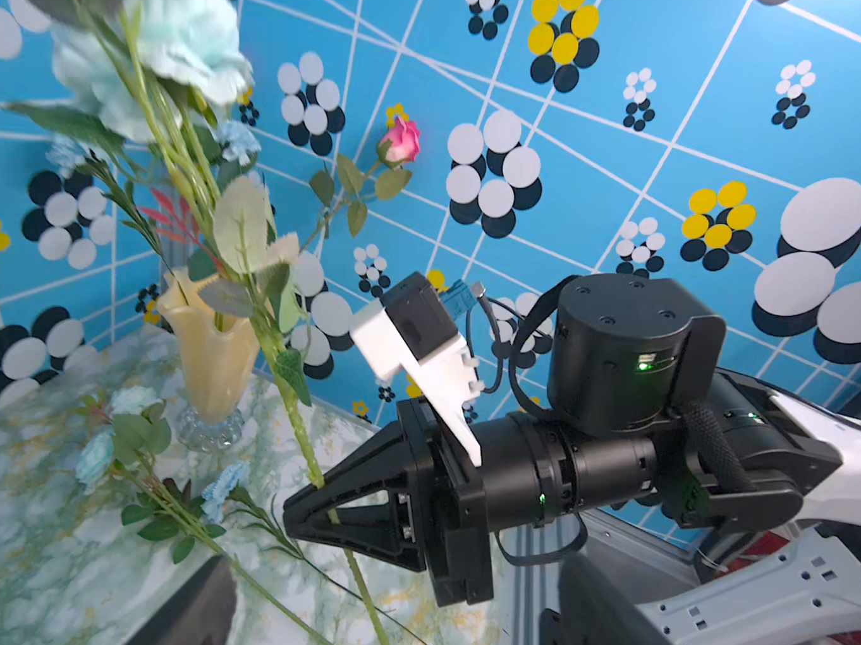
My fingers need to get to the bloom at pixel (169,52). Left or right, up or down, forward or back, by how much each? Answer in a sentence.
To touch the bloom at pixel (169,52), the robot must shift its gripper 3.3 in left, 4.2 in up and 4.9 in forward.

